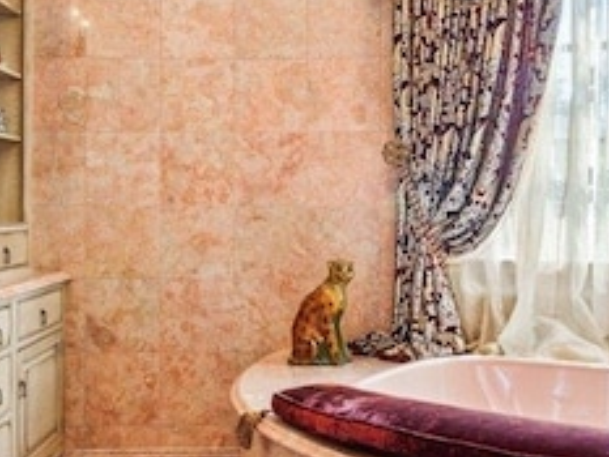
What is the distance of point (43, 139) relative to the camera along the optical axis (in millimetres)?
3750

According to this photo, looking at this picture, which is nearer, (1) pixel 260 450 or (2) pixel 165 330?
(1) pixel 260 450

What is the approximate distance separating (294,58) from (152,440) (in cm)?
178

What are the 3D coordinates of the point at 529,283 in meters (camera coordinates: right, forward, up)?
(0.90, 3.25, -0.22)

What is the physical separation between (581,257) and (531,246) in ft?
0.65

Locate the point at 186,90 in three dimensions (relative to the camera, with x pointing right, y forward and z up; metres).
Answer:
(-0.50, 3.69, 0.61)

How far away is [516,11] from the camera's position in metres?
3.20

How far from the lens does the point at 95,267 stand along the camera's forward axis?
3.75m

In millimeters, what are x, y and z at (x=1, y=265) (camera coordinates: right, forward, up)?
(-1194, 3437, -144)

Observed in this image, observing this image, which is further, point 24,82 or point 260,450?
point 24,82

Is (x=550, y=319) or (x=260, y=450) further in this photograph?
(x=550, y=319)

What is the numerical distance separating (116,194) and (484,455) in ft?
7.55

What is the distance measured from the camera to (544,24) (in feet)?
10.3

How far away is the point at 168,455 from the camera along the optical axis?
12.2 ft

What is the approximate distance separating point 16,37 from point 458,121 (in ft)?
6.27

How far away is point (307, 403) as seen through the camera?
2366 mm

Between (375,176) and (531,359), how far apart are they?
103 cm

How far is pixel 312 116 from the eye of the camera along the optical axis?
143 inches

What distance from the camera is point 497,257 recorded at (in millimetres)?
3334

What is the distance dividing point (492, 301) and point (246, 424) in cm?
122

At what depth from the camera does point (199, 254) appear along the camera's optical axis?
12.2 ft
